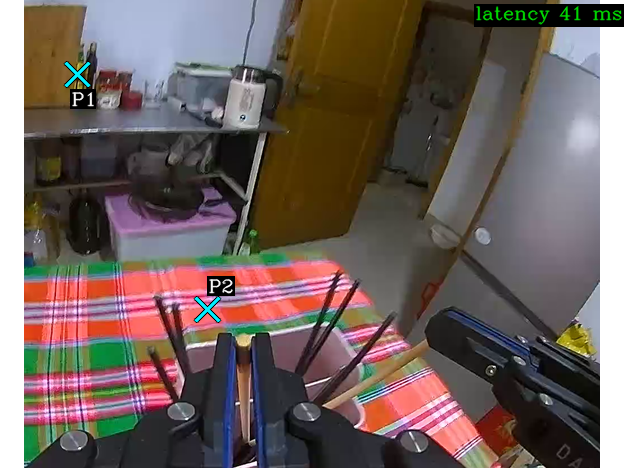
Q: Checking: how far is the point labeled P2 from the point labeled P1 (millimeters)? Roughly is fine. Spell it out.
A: one thousand two hundred sixty-three millimetres
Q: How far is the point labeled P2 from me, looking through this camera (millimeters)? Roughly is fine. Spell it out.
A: four hundred seventy-one millimetres
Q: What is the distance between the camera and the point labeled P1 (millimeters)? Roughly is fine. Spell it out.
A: one thousand seventy-five millimetres
